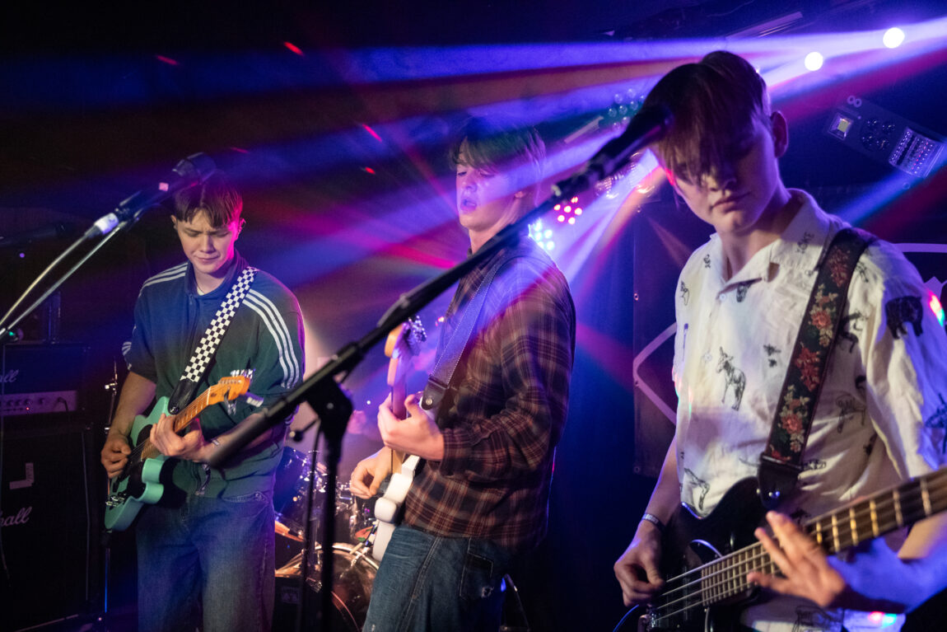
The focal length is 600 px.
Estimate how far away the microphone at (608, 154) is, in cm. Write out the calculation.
Edge pixels: (554, 201), (668, 110)
Actual span across the view: about 31.7 cm
Apparent span = sqrt((668 - 554)^2 + (201 - 110)^2) = 146 px
Distance from the camera = focal length * actual span / apparent span = 600 * 31.7 / 146 = 130.3 cm
